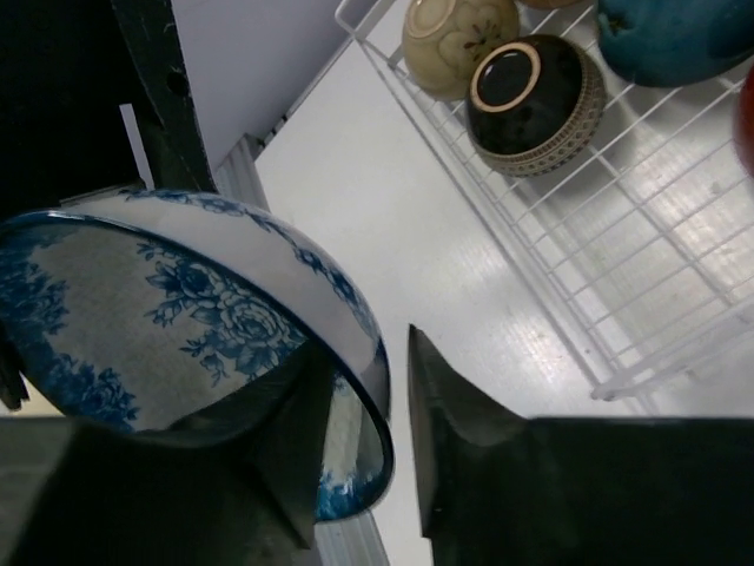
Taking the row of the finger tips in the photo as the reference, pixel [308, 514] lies below it.
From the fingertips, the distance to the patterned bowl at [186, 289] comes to 6 centimeters.
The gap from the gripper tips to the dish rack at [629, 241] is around 30 centimeters.
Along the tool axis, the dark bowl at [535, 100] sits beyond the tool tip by 23 centimeters.
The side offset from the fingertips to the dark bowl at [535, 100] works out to 11 centimeters right.
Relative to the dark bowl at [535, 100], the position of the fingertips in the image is lower.
